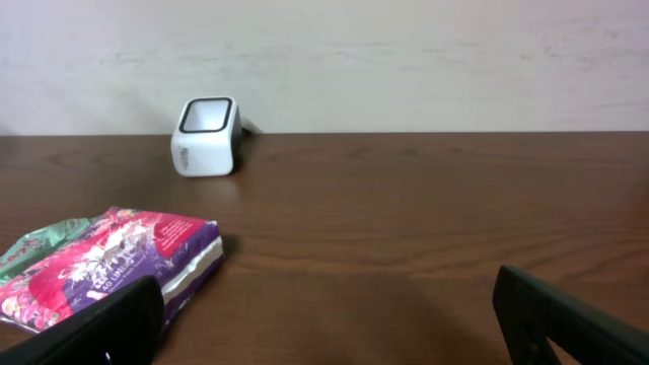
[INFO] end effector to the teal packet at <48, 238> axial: 183 mm
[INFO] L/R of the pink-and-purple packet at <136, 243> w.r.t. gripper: Left
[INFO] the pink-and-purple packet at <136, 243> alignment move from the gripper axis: 157 mm left / 92 mm down
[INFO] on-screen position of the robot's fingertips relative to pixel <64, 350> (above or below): Above
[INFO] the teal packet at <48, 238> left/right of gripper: Left
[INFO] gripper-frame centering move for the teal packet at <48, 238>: 259 mm left / 106 mm down
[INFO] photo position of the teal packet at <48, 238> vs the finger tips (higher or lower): Higher
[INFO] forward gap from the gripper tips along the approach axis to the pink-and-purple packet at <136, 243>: 156 mm
